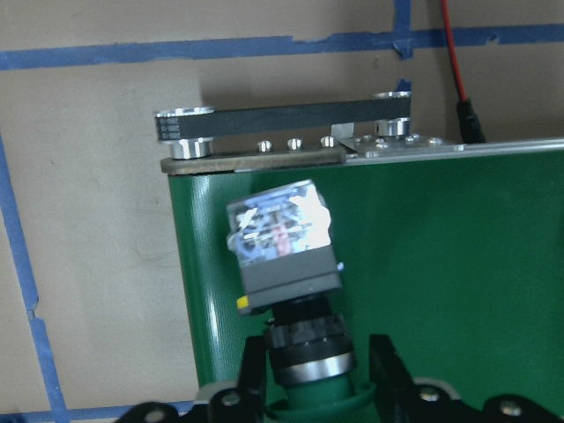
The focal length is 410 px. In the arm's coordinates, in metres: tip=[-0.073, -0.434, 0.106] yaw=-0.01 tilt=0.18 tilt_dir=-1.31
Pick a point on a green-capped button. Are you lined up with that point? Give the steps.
Green-capped button: at (292, 292)
Where the gripper would land: (315, 359)
Offset right in the image ≈ -0.009 m
Offset up in the image ≈ 0.032 m
Image right, in the arm's axes = (cos(yaw), sin(yaw)) = (cos(-0.01), sin(-0.01)) = (1.000, -0.010)
Image up, in the arm's axes = (-sin(yaw), cos(yaw)) = (0.010, 1.000)
Move = offset right · image right + offset up · image up = -0.009 · (1.000, -0.010) + 0.032 · (0.010, 1.000) = (-0.009, 0.032) m
Target = tip + move = (-0.073, -0.434) + (-0.009, 0.032) = (-0.082, -0.402) m
Length of the move = √((-0.009)² + 0.032²) = 0.033 m
Lined up (within 0.02 m)? 0.033 ≥ 0.02, so no
